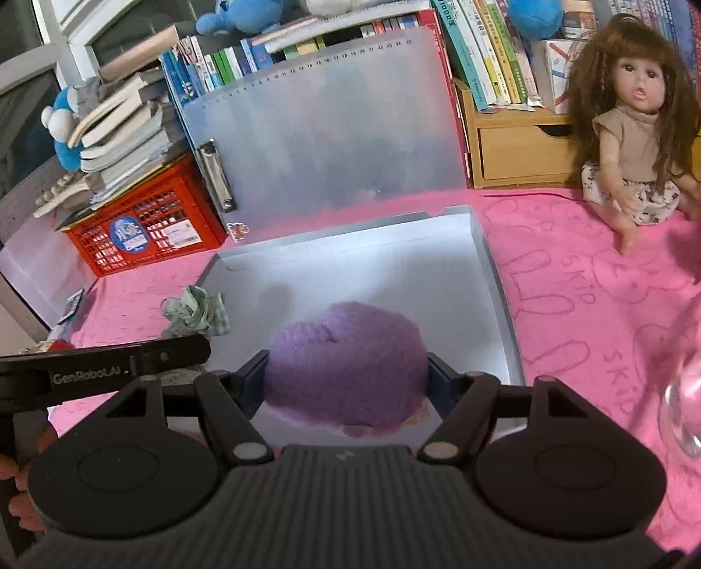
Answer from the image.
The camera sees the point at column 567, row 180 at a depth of 338 mm.
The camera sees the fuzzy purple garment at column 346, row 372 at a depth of 111 mm.
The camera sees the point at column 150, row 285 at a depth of 448 mm.
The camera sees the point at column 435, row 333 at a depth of 243 mm.
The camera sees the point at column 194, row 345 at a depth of 170 mm.
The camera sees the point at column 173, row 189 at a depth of 407 mm.
